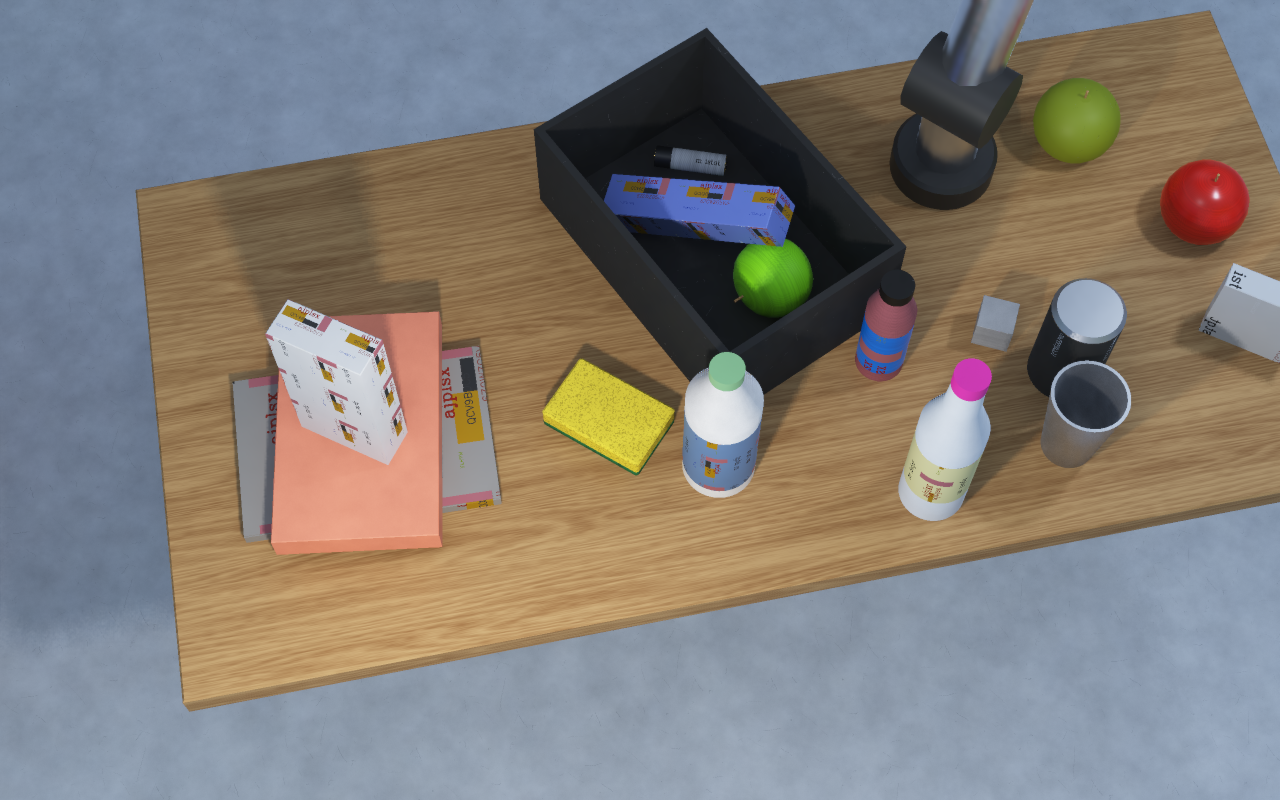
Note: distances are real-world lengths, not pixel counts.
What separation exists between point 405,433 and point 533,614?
199 millimetres

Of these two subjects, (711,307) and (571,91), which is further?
(571,91)

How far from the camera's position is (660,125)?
1802 mm

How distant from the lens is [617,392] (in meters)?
1.661

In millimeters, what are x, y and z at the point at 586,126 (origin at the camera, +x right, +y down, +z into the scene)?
(-51, -260, 1715)

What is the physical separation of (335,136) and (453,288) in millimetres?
1047

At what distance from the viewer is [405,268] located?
1749 millimetres

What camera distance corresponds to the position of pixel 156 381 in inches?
66.74

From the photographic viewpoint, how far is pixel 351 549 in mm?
1601

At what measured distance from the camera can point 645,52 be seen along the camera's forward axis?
2774 mm

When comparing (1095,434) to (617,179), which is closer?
(1095,434)

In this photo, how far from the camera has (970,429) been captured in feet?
4.875

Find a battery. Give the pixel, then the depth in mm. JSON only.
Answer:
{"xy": [690, 160], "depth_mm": 1777}

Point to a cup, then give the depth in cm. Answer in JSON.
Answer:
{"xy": [1086, 407], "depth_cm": 164.4}

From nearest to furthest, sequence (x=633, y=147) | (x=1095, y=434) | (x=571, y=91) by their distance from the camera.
(x=1095, y=434), (x=633, y=147), (x=571, y=91)

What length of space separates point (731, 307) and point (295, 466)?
1.432ft

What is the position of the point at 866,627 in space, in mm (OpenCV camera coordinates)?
(296, 298, 2364)

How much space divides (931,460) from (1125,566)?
0.974 meters

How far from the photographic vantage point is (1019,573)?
2.397 m
